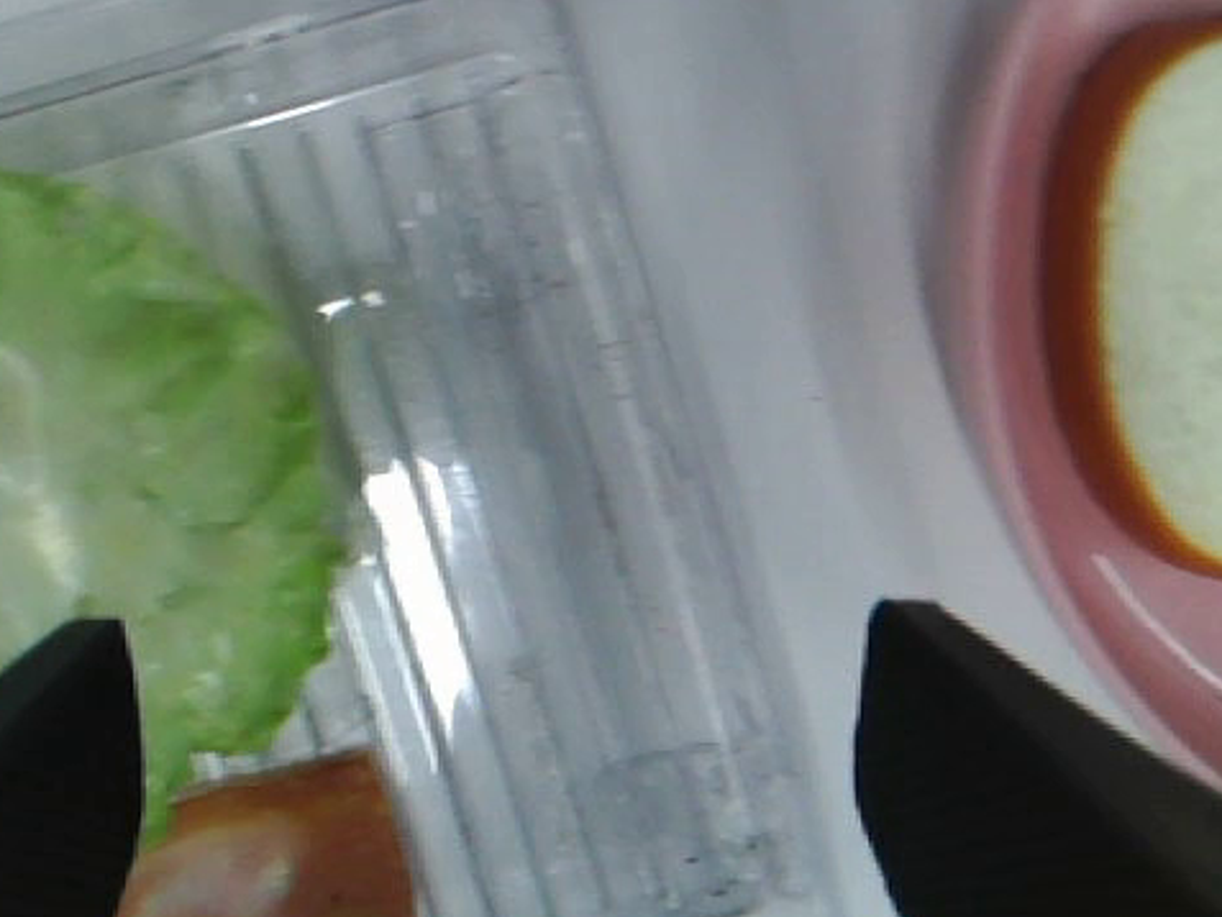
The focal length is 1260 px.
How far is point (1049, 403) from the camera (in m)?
0.218
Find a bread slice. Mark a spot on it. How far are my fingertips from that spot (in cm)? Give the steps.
Where the fingertips would meet: at (489, 699), depth ≈ 12.1 cm
Bread slice: at (1179, 180), depth ≈ 20.6 cm
Forward = object depth − fingertip depth = 20.6 − 12.1 = 8.5 cm
Right of the fingertips ≈ 11.1 cm
Down from the fingertips ≈ -6.2 cm
Total distance = √(forward² + right² + down²) = √(8.5² + 11.1² + (-6.2)²) = 15.3 cm
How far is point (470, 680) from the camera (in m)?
0.242
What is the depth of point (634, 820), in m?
0.246
